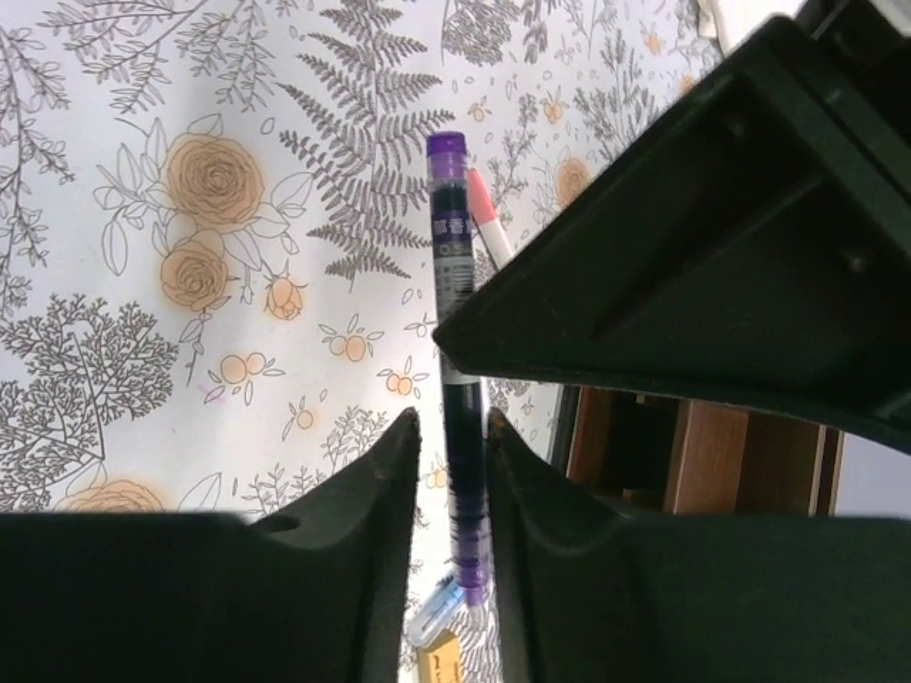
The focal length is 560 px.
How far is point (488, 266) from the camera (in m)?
0.336
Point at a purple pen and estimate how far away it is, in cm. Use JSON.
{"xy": [447, 155], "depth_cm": 12.2}
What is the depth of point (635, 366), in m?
0.111
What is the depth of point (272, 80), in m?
0.248
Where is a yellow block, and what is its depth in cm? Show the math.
Location: (441, 660)
Opposite edges: (417, 656), (459, 656)
Size in the image = 459 - 417 = 42 px
Actual size ≈ 2.4 cm
Depth = focal length × actual size / size in the image = 560 × 2.4 / 42 = 32.0 cm
